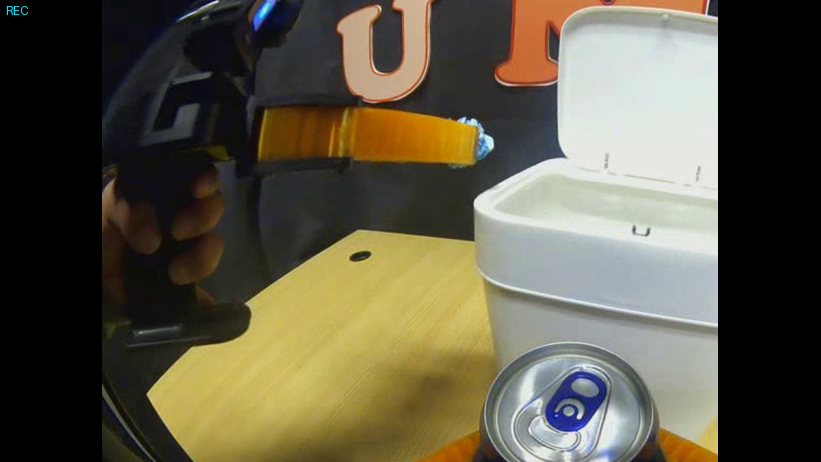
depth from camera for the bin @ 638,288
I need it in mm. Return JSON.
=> {"estimate_mm": 138}
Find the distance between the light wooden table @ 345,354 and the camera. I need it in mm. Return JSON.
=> {"estimate_mm": 406}
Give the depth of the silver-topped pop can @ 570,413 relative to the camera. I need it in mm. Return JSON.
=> {"estimate_mm": 95}
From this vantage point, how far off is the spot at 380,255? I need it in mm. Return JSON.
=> {"estimate_mm": 684}
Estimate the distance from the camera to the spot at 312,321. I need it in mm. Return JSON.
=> {"estimate_mm": 491}
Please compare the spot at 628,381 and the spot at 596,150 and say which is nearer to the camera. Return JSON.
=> {"estimate": "spot at 628,381"}
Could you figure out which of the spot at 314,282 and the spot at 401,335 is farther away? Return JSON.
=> {"estimate": "spot at 314,282"}
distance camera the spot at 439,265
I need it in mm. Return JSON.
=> {"estimate_mm": 603}
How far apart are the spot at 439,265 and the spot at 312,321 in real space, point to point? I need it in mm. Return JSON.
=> {"estimate_mm": 245}
